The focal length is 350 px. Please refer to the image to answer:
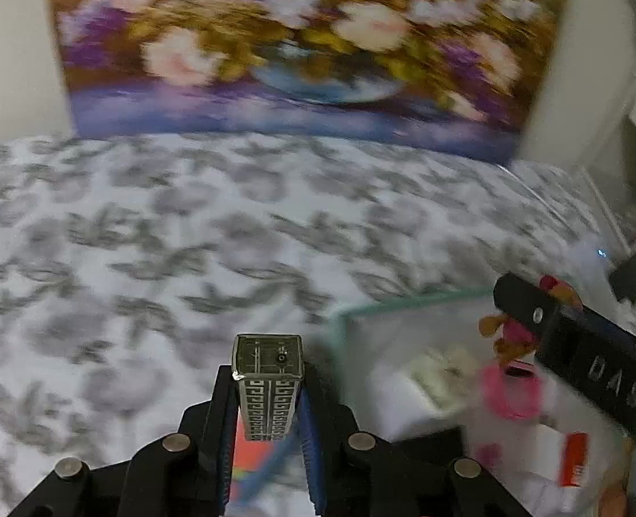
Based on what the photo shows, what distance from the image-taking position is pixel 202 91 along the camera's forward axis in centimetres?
34.7

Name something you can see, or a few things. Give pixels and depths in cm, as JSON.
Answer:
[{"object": "flowery bed", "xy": [35, 293], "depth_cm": 23.9}, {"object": "flower painting", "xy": [293, 7], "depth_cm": 29.1}, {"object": "small metal lighter", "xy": [268, 385], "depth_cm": 10.1}]

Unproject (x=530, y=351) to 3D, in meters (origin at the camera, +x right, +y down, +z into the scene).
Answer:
(0.110, 0.043, 0.151)

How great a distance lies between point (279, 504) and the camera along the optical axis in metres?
0.19

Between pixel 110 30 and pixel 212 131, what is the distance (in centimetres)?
17.6

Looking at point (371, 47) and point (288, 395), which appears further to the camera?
point (371, 47)

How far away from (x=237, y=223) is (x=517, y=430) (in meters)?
0.32

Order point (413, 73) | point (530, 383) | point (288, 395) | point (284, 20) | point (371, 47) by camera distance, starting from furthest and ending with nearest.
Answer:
point (413, 73) > point (371, 47) > point (284, 20) > point (530, 383) > point (288, 395)

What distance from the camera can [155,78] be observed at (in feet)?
1.06

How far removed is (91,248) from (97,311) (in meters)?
0.07

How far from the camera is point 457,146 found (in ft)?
1.41

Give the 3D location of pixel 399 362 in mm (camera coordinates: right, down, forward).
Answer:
(66, 80, 264)

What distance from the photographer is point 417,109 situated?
0.39 metres

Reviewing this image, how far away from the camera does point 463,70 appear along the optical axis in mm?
351

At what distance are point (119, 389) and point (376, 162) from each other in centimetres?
34.8

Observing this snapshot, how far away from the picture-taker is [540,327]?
0.400 ft

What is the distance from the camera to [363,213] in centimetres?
34.6

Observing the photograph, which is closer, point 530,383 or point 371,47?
point 530,383
